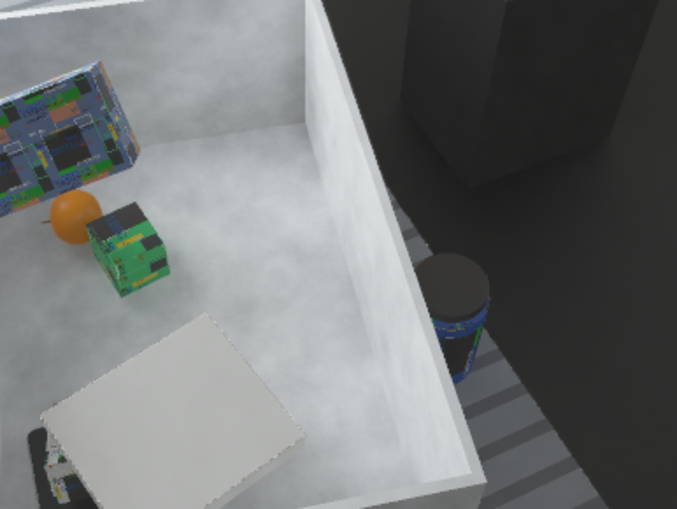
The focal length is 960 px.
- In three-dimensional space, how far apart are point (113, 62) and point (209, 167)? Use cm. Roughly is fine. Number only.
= 17
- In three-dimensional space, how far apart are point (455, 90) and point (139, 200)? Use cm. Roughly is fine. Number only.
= 103
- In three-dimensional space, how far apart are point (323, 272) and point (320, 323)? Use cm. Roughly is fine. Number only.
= 7
